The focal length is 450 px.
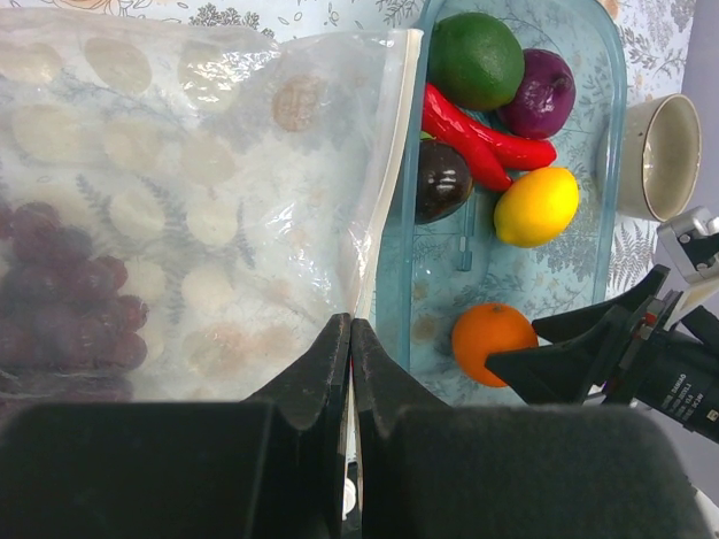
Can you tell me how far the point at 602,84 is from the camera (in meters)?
0.522

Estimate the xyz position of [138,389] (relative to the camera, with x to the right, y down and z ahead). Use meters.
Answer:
(-0.142, 0.077, 0.284)

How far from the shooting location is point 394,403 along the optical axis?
0.078 m

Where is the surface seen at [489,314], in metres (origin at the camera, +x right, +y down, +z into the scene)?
(0.118, 0.041, 0.408)

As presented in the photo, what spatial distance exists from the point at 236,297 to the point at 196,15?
0.180 m

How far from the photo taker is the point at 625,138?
502 millimetres

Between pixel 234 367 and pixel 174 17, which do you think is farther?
pixel 234 367

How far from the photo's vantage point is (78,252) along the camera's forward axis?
0.255 m

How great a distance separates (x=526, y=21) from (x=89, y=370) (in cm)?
47.4

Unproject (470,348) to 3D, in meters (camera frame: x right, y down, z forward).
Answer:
(0.099, 0.071, 0.405)

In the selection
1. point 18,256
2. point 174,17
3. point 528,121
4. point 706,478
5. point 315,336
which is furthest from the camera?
point 706,478

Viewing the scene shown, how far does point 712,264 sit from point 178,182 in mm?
332

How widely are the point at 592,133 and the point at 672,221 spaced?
0.278m

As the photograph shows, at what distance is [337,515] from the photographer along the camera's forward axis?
0.075m

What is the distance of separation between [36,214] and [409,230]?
22.8 centimetres

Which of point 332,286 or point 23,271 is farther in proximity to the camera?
point 332,286

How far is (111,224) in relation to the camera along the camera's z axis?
0.264 m

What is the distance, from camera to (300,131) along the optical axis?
322 millimetres

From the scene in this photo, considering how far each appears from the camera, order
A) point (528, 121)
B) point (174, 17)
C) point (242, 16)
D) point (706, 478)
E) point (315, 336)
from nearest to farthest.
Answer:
point (174, 17) < point (242, 16) < point (315, 336) < point (528, 121) < point (706, 478)

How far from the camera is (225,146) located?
29.5 centimetres

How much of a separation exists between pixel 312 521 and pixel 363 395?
0.026 m

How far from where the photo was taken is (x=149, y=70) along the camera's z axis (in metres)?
0.264

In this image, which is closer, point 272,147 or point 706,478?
point 272,147
